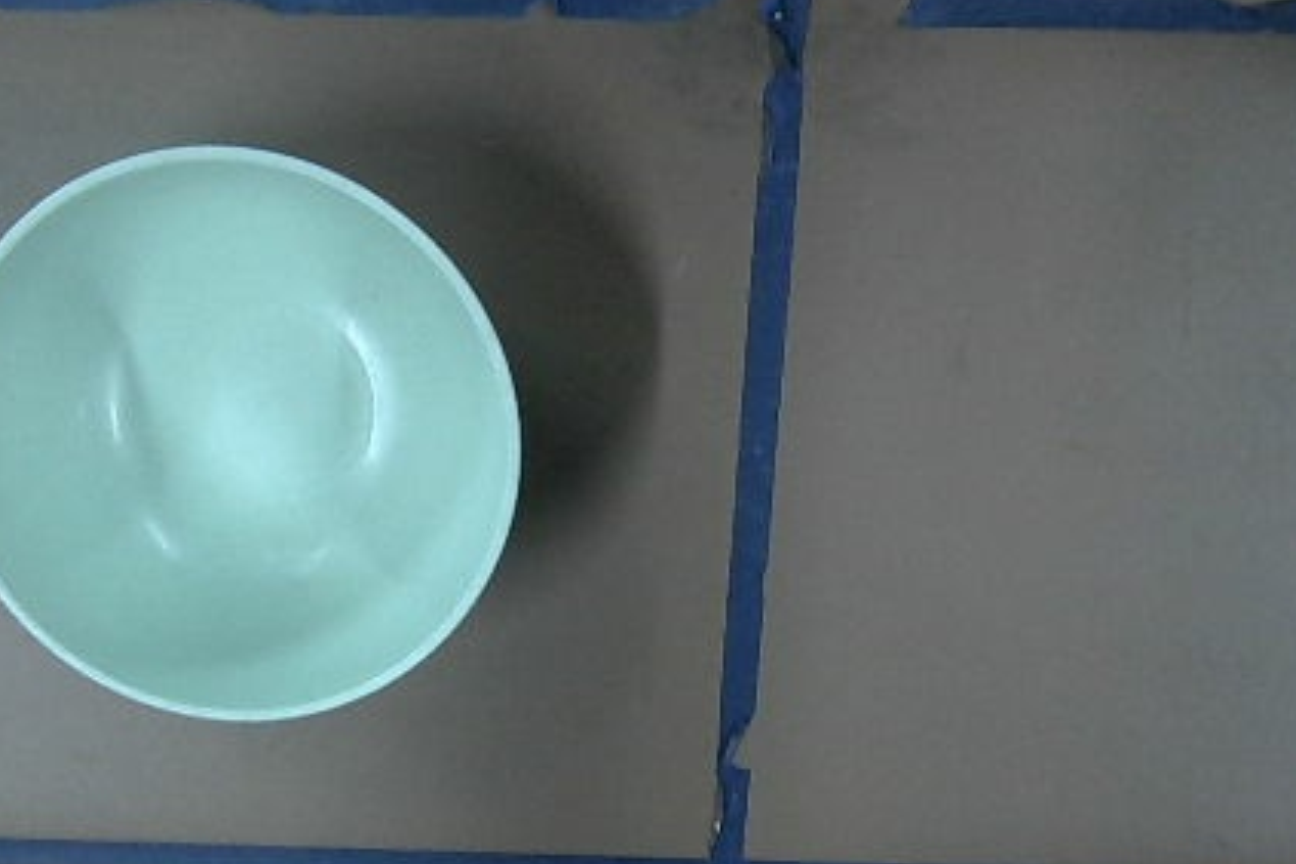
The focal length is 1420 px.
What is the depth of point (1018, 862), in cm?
41.2
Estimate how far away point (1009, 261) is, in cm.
36.3
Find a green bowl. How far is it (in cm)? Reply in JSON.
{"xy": [228, 427], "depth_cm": 37.9}
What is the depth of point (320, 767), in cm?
41.1
